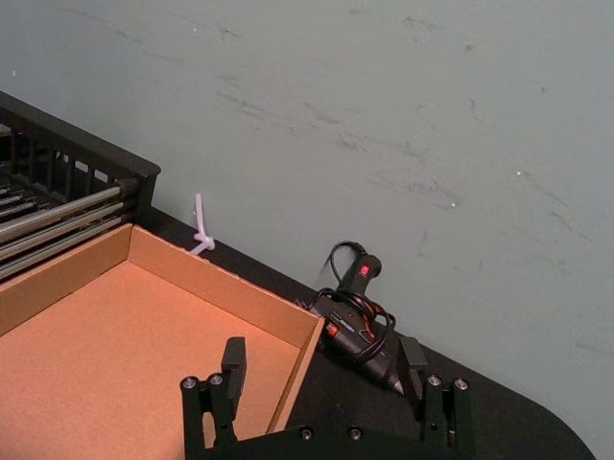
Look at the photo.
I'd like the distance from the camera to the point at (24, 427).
21.3 centimeters

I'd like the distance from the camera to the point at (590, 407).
40.4 centimeters

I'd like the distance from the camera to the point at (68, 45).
43.4 centimeters

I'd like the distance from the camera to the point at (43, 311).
28.1 centimeters

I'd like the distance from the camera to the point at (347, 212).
40.6 centimeters

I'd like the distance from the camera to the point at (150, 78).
41.7 centimeters

